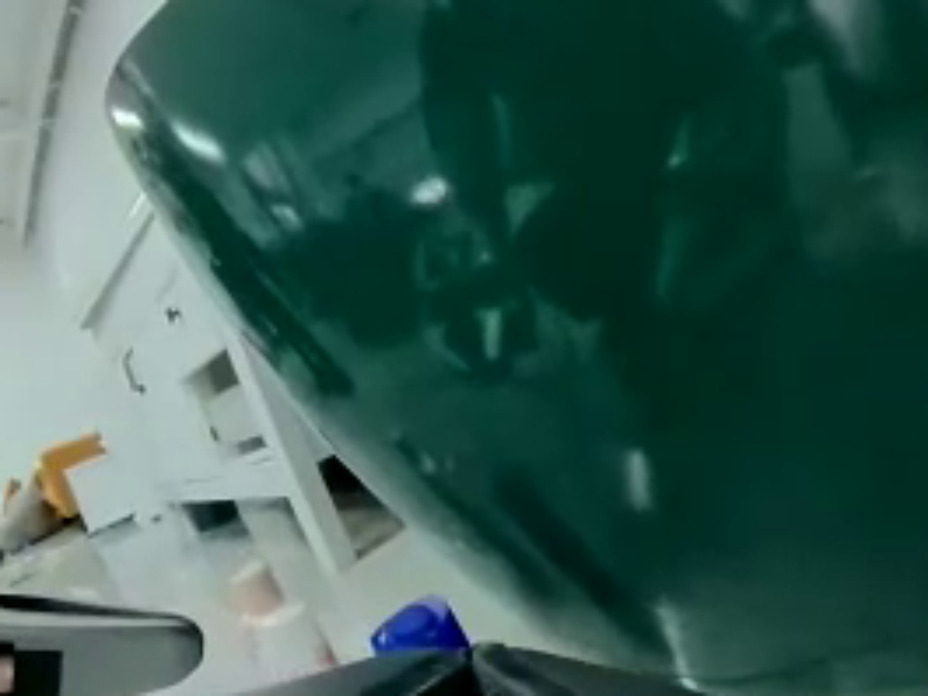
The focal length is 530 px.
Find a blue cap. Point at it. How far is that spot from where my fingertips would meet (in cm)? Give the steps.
Where the fingertips would meet: pixel (442, 629), depth ≈ 10.7 cm
Blue cap: pixel (421, 631), depth ≈ 26.3 cm
Forward = object depth - fingertip depth = 26.3 - 10.7 = 15.6 cm
Right of the fingertips ≈ -2.1 cm
Down from the fingertips ≈ 7.9 cm
Total distance = sqrt(forward^2 + right^2 + down^2) = sqrt(15.6^2 + (-2.1)^2 + 7.9^2) = 17.6 cm
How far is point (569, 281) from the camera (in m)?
0.233
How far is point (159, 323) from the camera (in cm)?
100.4
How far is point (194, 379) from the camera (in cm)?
102.2
